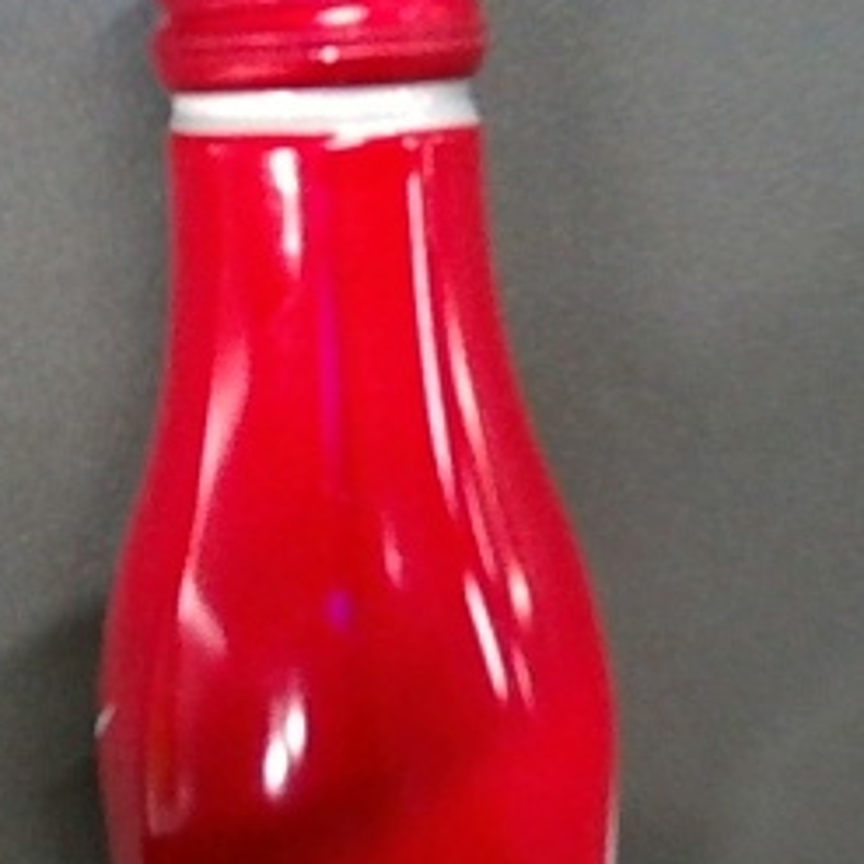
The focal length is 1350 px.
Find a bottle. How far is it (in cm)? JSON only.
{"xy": [351, 683], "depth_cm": 11.4}
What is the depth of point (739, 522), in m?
0.157
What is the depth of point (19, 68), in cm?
13.3
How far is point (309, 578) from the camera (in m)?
0.113
